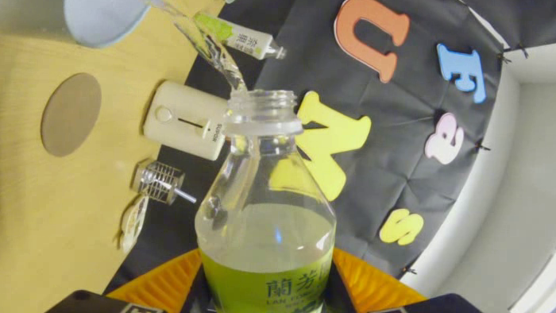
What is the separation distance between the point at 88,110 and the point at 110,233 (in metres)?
0.430

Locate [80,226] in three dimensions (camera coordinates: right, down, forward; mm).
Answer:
(-386, 163, 373)

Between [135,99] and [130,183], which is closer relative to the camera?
[135,99]

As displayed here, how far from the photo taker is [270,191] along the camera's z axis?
0.316 feet

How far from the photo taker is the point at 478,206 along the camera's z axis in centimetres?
120.0

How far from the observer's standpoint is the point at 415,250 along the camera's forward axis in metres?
1.155

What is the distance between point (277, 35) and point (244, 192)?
0.737m

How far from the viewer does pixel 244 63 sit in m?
0.703

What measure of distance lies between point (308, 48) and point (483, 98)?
0.997 meters

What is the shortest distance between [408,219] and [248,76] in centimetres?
99.9

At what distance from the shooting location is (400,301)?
0.078m

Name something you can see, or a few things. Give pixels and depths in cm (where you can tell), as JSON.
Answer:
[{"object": "round brown coaster", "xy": [71, 114], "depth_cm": 26.6}, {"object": "green label", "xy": [237, 36], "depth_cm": 45.7}, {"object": "clear plastic bottle", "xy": [265, 229]}]

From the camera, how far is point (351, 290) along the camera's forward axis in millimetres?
91

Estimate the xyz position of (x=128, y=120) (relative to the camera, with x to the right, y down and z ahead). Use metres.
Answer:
(-0.309, -0.083, 0.460)

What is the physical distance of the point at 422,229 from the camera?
1117 mm

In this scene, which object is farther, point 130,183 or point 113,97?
point 130,183

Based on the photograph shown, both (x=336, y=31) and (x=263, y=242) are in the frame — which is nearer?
(x=263, y=242)

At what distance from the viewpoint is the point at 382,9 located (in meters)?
0.720
